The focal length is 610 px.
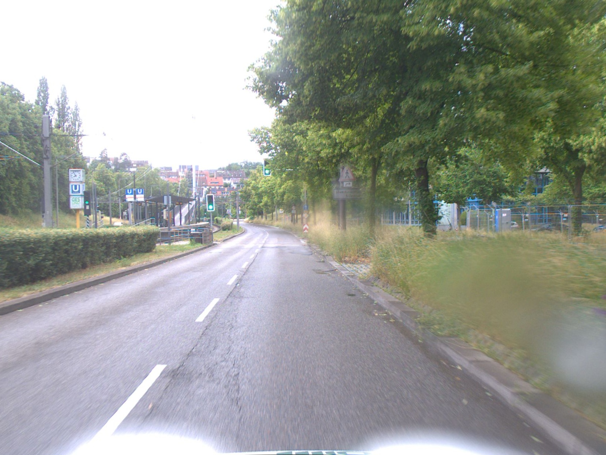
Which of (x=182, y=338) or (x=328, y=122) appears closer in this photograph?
(x=182, y=338)

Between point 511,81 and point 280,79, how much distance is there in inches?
213

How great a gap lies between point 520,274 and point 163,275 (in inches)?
526

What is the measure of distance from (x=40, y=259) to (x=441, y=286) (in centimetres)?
1020

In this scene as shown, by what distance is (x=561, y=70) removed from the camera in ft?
47.0

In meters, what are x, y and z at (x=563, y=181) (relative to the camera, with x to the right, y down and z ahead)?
(14.51, -2.45, 34.38)

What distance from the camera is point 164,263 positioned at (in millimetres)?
23864

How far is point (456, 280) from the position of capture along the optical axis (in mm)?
8193

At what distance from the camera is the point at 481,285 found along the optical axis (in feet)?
26.1

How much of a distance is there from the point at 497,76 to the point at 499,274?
6783mm

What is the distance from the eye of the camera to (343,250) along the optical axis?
988 inches

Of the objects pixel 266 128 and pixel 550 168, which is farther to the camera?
pixel 266 128

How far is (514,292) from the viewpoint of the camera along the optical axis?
6373 mm

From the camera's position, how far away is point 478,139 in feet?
48.2

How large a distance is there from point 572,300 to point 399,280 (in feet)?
23.9

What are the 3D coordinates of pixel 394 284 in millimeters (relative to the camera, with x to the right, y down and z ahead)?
(1907, 1135, 12817)

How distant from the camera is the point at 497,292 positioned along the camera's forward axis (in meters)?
6.95

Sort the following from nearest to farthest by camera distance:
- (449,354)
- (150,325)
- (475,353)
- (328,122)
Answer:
1. (475,353)
2. (449,354)
3. (150,325)
4. (328,122)

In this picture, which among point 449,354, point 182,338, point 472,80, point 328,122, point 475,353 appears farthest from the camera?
point 328,122

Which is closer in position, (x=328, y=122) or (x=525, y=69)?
(x=525, y=69)

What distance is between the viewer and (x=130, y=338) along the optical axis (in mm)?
8176

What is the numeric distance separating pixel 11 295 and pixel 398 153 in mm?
9107

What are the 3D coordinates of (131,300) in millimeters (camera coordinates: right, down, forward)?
(-3463, 1405, 12288)
